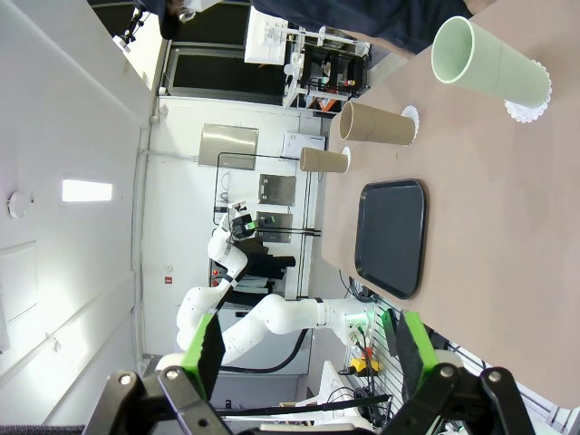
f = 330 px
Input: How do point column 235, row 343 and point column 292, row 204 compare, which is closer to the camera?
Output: point column 235, row 343
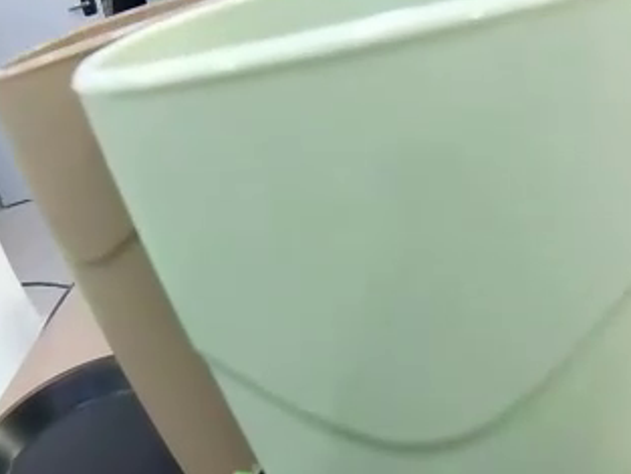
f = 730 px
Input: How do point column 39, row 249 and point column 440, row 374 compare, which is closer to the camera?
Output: point column 440, row 374
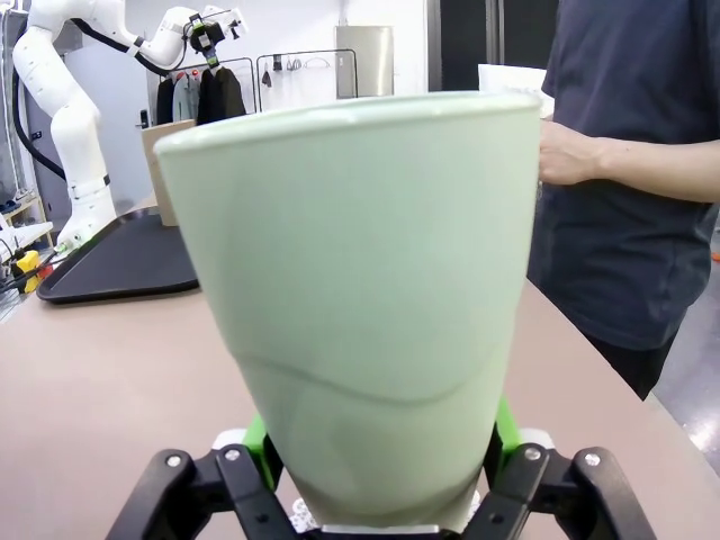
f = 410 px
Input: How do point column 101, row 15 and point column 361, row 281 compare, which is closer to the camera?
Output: point column 361, row 281
